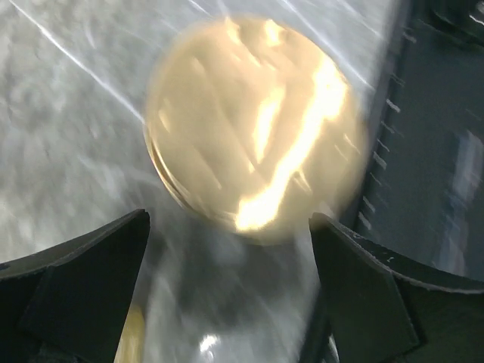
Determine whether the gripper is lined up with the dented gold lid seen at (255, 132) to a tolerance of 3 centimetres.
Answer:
No
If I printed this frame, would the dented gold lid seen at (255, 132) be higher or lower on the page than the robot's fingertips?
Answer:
Higher
